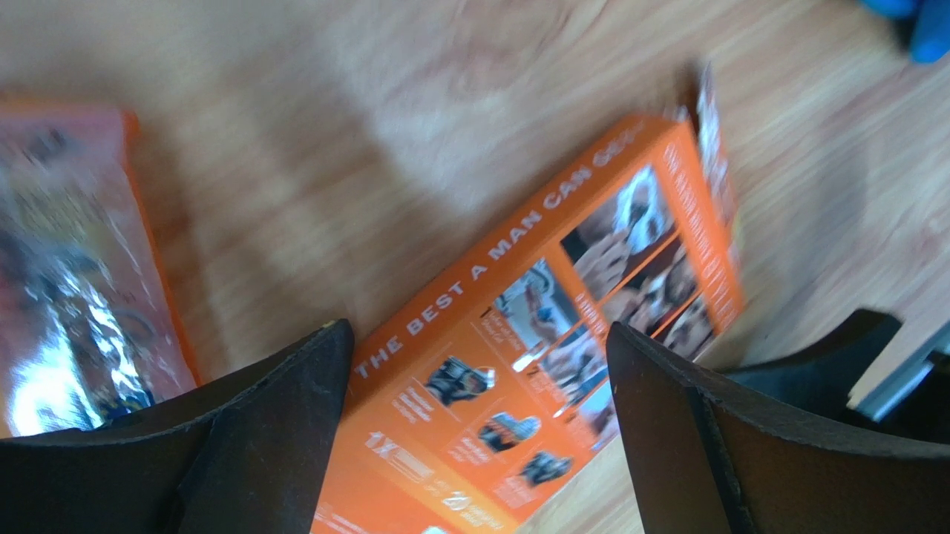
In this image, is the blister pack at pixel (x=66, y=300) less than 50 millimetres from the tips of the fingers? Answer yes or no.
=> no
